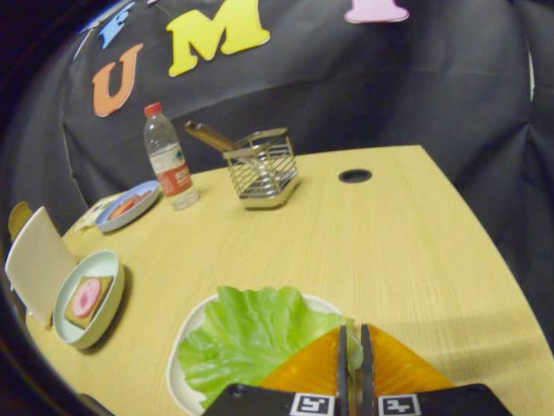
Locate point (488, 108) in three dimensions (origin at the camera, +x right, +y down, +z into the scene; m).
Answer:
(0.529, -0.336, 0.432)

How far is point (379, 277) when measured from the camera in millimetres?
190

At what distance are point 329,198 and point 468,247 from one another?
0.20 metres

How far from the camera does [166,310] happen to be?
0.773 ft

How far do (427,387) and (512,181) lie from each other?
2.535ft

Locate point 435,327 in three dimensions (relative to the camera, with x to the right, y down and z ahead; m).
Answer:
(0.105, 0.098, 0.128)

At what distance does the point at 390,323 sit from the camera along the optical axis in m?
0.15

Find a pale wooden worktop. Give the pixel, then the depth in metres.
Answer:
(368, 249), 0.227 metres

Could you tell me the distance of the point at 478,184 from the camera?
563 millimetres

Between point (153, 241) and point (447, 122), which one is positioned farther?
point (447, 122)

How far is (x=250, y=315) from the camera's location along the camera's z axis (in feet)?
0.57

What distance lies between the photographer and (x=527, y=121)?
0.36 meters

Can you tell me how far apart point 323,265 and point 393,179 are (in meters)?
0.21

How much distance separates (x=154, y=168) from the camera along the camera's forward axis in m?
0.43

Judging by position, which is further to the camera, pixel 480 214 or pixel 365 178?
pixel 480 214

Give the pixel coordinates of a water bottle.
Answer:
[168,157]

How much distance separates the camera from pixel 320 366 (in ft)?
0.30

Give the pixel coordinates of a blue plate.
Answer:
[130,204]

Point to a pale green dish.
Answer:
[111,303]

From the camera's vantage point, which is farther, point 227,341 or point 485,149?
point 485,149

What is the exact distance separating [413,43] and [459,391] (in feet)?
2.44

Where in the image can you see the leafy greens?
(253, 334)

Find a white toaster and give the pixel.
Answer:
[38, 264]
